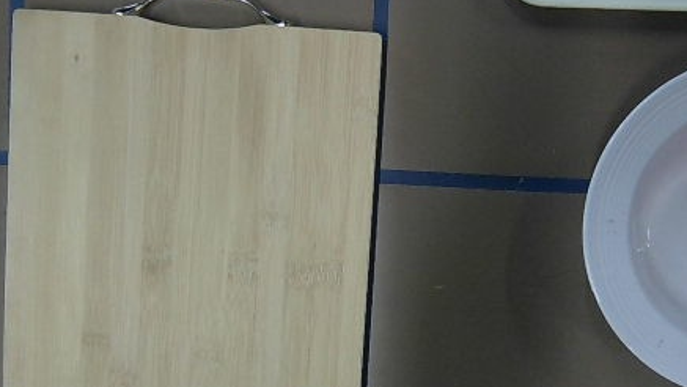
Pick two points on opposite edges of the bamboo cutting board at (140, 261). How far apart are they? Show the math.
Physical size ≈ 24.5 cm
Edges: (6, 253), (367, 277)
Size in the image = √((367 - 6)² + (277 - 253)²) = 362 px
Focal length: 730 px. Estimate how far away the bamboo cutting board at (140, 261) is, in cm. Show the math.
Depth = focal length × physical size / size in the image = 730 × 24.5 / 362 = 49.4 cm
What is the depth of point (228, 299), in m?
0.494
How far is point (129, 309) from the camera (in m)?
0.494
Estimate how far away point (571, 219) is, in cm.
49.8
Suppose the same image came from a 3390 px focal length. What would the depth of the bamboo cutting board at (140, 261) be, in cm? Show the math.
Depth = focal length × physical size / size in the image = 3390 × 24.5 / 362 = 229.4 cm
